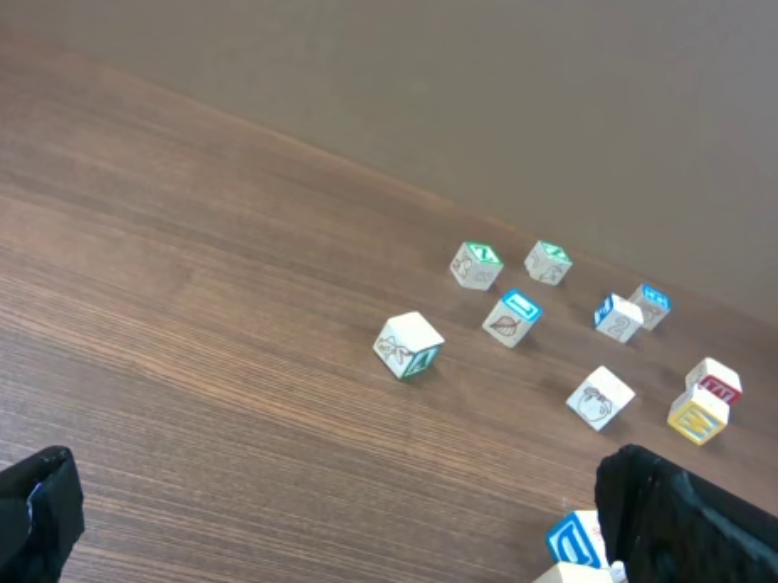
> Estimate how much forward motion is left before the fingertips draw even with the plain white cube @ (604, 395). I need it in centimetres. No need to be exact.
24 centimetres
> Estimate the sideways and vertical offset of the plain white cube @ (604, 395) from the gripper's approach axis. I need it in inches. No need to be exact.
right 7 inches; down 7 inches
